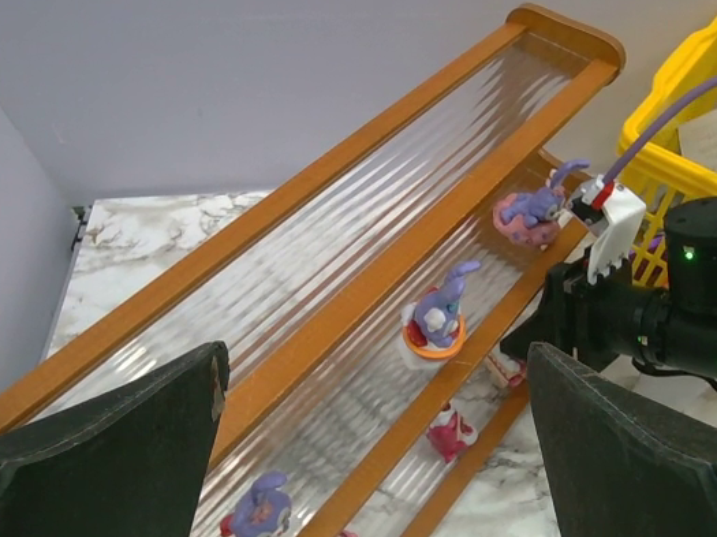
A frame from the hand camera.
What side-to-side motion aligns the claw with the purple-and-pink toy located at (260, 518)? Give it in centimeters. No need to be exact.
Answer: The horizontal offset in the image from the tool tip to the purple-and-pink toy located at (260, 518) is 7 cm left.
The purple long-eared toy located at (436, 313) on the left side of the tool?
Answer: No.
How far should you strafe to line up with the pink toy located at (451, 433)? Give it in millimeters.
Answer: The arm's lateral step to align the jaws with the pink toy located at (451, 433) is 55 mm right.
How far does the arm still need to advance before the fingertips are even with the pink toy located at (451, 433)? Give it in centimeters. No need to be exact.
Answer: The along-axis distance from the fingertips to the pink toy located at (451, 433) works out to 13 cm.
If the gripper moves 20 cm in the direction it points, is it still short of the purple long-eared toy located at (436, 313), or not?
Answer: No.
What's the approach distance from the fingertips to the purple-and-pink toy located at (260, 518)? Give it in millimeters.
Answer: The approach depth from the fingertips to the purple-and-pink toy located at (260, 518) is about 15 mm.
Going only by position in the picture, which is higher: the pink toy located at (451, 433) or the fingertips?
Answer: In the picture, the fingertips appear higher than the pink toy located at (451, 433).
